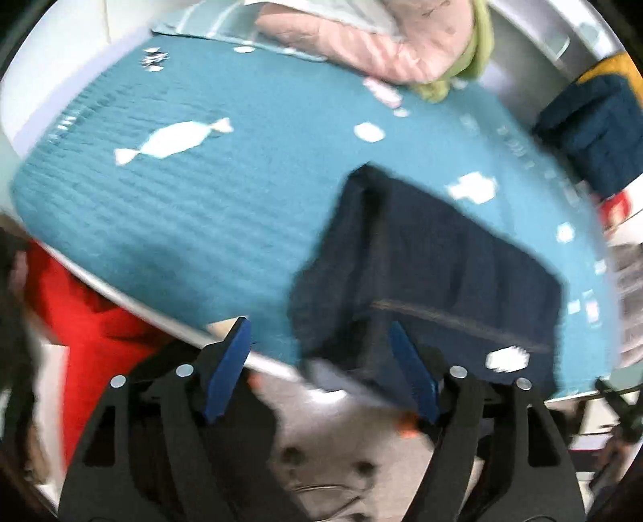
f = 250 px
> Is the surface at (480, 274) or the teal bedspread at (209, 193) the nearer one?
teal bedspread at (209, 193)
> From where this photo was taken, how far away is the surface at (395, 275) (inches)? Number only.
10.1
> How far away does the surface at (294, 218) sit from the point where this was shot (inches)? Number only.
10.3
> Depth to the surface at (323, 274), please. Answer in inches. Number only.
9.6
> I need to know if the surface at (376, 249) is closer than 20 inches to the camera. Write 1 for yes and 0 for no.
1
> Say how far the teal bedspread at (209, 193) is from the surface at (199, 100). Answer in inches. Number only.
7.3
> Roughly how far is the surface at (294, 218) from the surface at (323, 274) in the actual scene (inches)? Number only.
2.7
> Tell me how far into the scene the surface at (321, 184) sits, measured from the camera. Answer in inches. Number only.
11.3
